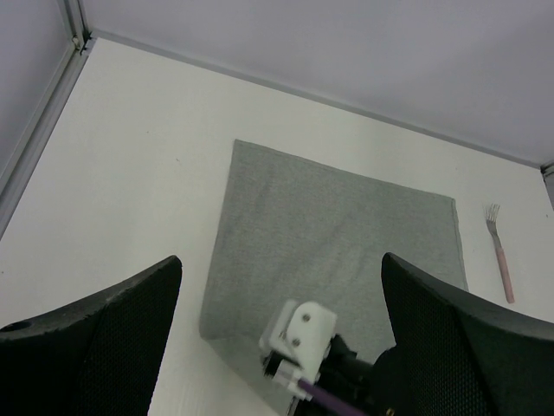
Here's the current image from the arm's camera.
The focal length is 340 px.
Looking through the camera, pixel (362, 399) is about 28.6 centimeters away.
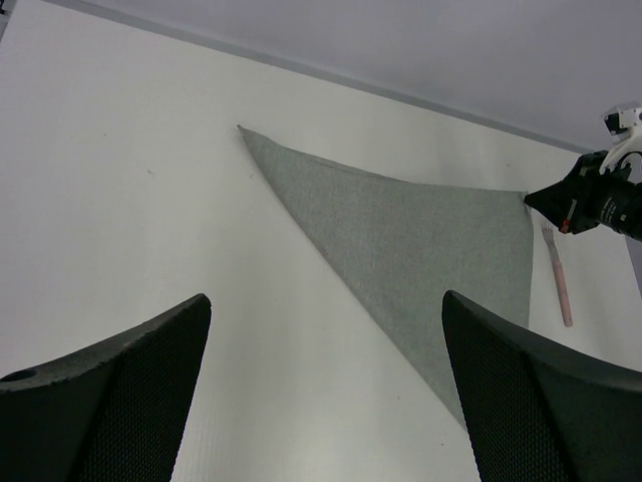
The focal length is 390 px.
Looking through the camera, pixel (365, 168) is about 62.7 centimeters away.
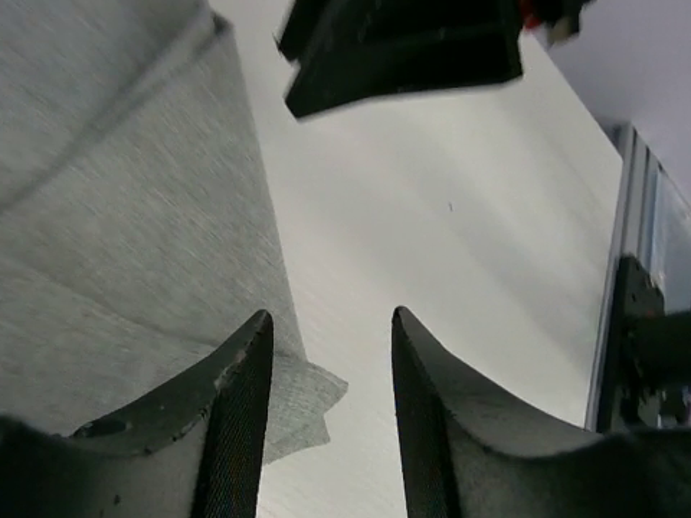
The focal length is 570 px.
Looking through the camera, pixel (39, 32) is about 23.2 centimeters away.
